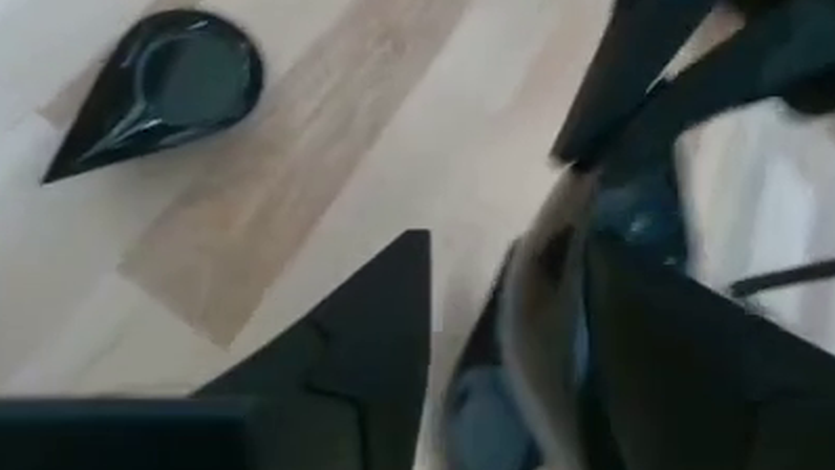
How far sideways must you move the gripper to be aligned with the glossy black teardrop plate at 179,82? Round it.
Approximately 11 centimetres to the left.
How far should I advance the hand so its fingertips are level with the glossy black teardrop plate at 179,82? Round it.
About 14 centimetres along the axis.
